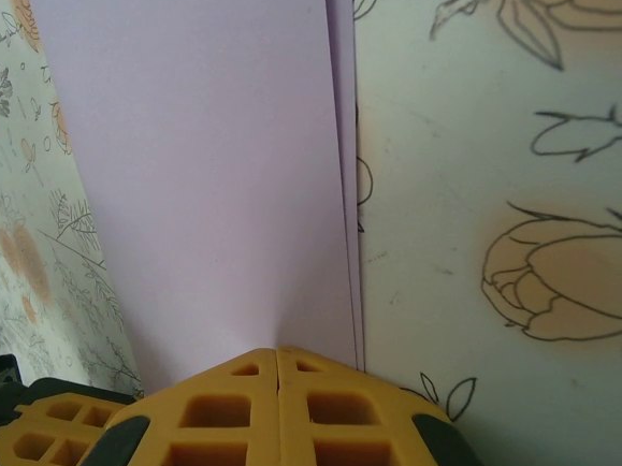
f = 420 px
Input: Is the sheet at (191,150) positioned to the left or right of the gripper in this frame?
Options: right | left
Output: left
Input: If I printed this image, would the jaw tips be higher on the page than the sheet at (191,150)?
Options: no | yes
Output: no
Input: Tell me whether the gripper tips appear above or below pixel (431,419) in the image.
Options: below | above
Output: above
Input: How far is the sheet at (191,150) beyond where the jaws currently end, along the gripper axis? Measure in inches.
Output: 0.8 inches
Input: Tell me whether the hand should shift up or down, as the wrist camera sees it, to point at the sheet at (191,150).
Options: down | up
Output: up
